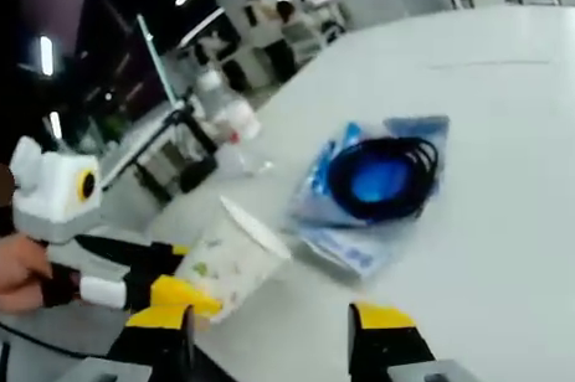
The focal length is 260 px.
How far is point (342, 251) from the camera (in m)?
0.21
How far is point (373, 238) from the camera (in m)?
0.22
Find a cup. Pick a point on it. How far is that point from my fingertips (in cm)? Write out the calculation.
Where the fingertips would meet: pixel (284, 295), depth ≈ 12.8 cm
Cup: pixel (237, 253), depth ≈ 17.0 cm
Ahead = object depth − fingertip depth = 17.0 − 12.8 = 4.2 cm
Right of the fingertips ≈ -2.8 cm
Down from the fingertips ≈ -1.2 cm
Straight-line distance = √(ahead² + right² + down²) = √(4.2² + (-2.8)² + (-1.2)²) = 5.2 cm
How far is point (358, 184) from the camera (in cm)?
25.8
